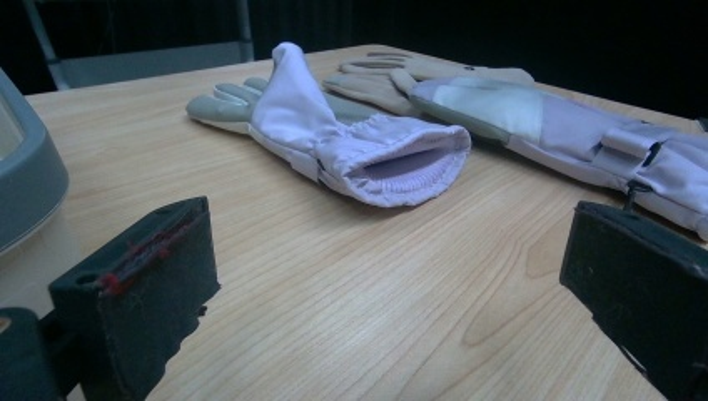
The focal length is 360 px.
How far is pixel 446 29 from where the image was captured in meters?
0.759

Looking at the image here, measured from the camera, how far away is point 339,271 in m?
0.183

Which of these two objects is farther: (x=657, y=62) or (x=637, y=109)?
(x=657, y=62)

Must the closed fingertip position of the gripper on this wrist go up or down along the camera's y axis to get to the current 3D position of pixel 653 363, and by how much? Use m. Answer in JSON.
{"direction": "down", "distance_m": 0.024}

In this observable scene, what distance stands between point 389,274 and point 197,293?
0.379 feet

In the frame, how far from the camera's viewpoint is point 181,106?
14.69 inches

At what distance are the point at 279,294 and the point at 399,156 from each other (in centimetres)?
10.5

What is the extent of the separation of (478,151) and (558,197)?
8.0 centimetres

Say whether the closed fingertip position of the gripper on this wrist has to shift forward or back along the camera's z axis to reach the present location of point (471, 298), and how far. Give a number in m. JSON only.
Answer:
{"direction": "forward", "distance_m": 0.058}

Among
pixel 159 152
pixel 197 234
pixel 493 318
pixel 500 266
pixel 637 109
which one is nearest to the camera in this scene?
pixel 197 234

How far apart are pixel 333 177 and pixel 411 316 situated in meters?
0.089

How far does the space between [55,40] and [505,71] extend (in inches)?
65.21

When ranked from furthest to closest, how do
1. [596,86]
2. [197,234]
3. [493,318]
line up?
[596,86]
[493,318]
[197,234]

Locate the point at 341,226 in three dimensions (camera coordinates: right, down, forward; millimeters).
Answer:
(-8, 15, 214)

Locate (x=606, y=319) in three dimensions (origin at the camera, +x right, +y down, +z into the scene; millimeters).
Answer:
(56, 26, 79)

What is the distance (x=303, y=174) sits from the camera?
262mm

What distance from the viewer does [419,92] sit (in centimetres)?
31.7

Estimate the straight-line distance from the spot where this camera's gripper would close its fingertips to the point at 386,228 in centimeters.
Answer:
10.1

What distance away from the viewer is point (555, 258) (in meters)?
0.196

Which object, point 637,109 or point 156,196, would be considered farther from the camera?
point 637,109

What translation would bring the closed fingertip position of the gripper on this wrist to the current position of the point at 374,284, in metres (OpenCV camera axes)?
(0.000, 0.033, 0.063)

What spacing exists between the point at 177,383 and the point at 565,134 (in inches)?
10.81

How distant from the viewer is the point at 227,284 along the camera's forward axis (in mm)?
172

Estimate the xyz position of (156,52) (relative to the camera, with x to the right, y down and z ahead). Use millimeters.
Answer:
(-811, -607, 1473)

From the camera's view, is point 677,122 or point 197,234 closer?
point 197,234

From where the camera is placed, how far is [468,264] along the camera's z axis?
190 mm

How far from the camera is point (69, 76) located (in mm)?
1333
